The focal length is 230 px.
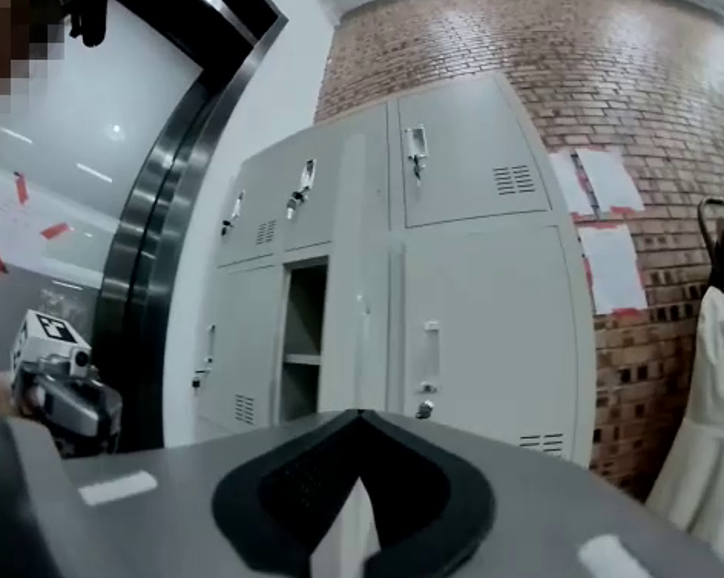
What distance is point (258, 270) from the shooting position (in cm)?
57.2

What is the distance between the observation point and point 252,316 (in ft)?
1.77

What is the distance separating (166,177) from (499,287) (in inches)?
42.07

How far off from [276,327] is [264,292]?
10.0 centimetres

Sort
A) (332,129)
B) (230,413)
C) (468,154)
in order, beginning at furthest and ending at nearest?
1. (332,129)
2. (230,413)
3. (468,154)

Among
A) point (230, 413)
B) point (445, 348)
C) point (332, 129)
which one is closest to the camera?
point (445, 348)

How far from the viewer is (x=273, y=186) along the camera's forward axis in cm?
64.4

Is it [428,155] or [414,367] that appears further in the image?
[428,155]

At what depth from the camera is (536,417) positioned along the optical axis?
25.2 cm

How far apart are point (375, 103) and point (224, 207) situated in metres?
0.61

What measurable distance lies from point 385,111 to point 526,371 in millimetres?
671

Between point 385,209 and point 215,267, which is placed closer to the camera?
point 385,209

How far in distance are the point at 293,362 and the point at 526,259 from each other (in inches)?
19.94

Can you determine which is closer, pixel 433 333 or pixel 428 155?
pixel 433 333

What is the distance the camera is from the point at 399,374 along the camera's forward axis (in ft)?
1.16

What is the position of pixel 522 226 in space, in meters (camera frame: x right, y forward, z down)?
(0.263, 0.330, -0.106)

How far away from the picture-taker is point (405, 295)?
1.262 ft

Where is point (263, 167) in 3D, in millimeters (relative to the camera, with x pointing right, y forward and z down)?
(-333, 703, -409)

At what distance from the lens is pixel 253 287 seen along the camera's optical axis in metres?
0.56

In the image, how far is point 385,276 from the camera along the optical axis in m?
0.41

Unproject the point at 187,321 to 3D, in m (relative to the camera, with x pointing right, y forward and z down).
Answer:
(-0.533, 0.613, 0.094)

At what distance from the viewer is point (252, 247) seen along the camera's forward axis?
60.7 cm

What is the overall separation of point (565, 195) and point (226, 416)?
1.33 meters
